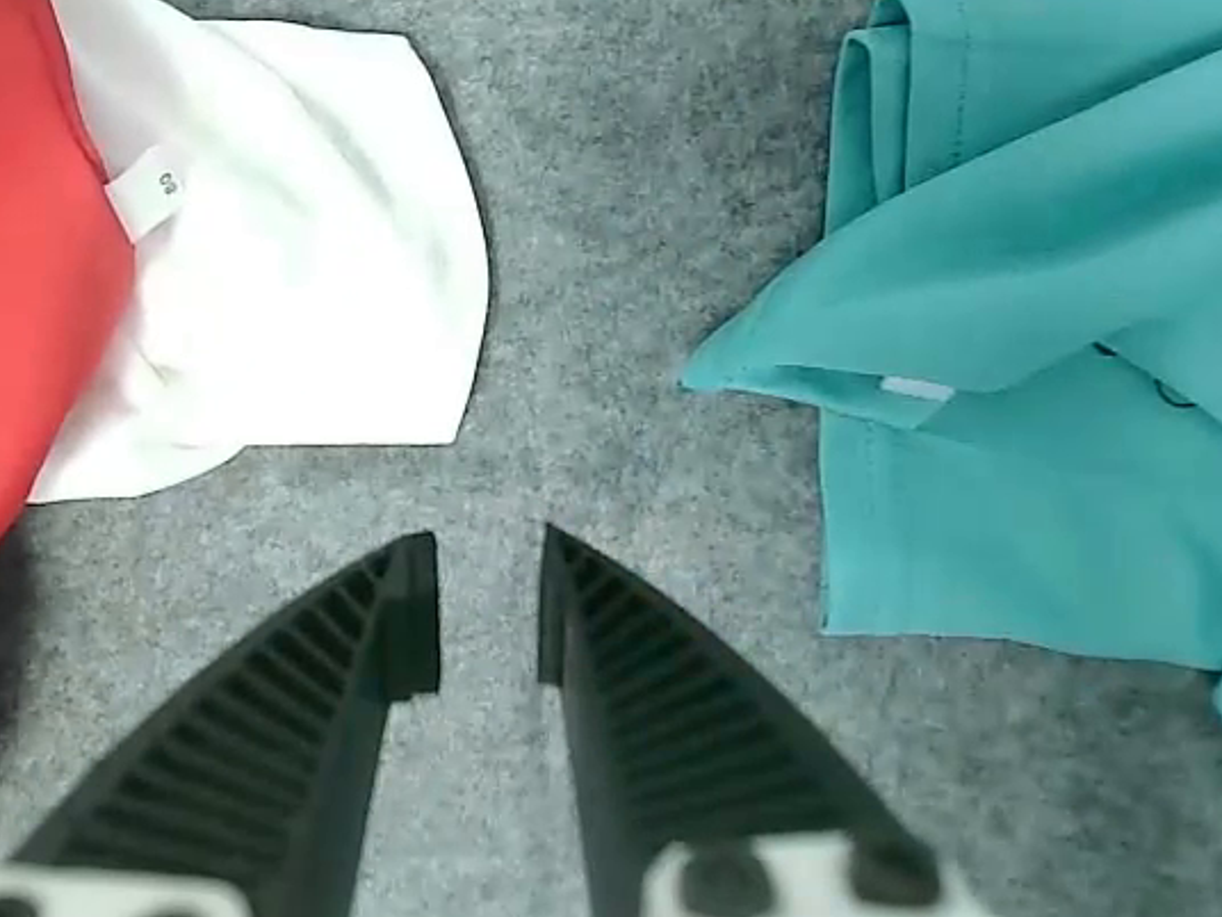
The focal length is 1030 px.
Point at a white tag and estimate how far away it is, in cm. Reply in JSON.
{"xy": [144, 197], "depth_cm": 20.9}
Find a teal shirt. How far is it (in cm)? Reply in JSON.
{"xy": [1006, 318], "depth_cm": 21.3}
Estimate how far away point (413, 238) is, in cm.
23.0
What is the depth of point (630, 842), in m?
0.081
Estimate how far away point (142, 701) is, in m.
0.260
